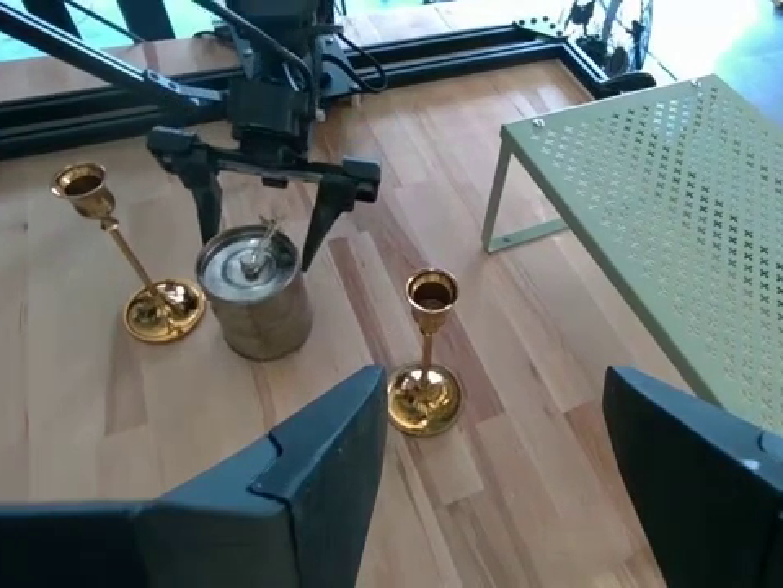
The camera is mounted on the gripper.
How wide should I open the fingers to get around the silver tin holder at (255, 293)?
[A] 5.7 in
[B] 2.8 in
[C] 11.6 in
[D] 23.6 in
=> B
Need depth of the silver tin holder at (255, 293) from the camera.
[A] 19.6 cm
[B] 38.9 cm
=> B
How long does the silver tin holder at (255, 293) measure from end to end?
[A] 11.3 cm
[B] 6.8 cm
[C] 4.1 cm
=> A
